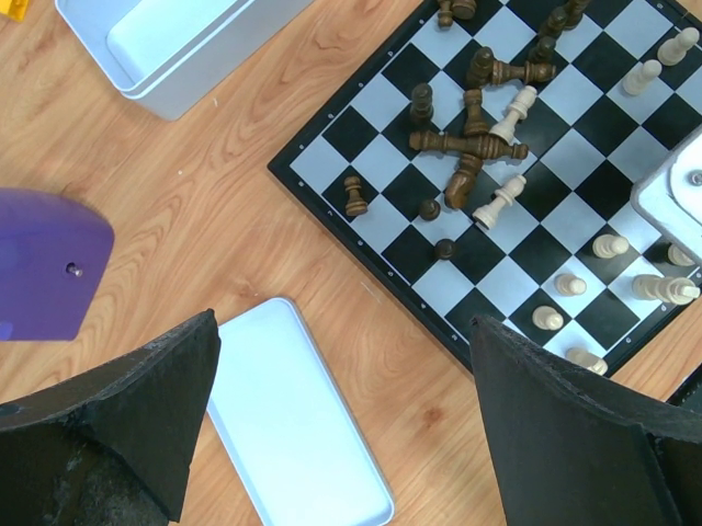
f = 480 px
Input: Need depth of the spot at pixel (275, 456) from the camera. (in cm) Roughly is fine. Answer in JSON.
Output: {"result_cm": 37}
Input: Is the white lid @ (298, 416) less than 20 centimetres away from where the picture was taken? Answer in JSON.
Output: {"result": false}
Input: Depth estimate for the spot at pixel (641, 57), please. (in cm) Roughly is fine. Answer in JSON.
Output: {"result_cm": 33}
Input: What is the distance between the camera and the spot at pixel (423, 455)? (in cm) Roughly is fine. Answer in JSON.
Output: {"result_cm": 36}
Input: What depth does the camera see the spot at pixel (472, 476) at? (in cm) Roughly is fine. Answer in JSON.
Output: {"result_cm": 35}
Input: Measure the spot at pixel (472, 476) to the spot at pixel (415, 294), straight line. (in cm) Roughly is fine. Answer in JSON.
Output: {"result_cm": 14}
